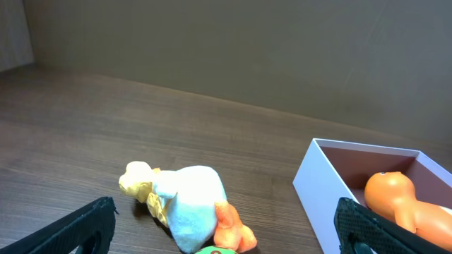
Question: In the camera's image, would moving the orange elephant toy located at [234, 237] straight to the right head it toward the orange duck toy located at [424, 218]?
Answer: yes

Question: From the camera's view, which way, right or left, would the orange duck toy located at [424, 218] need to slide to meet the gripper?
Answer: left

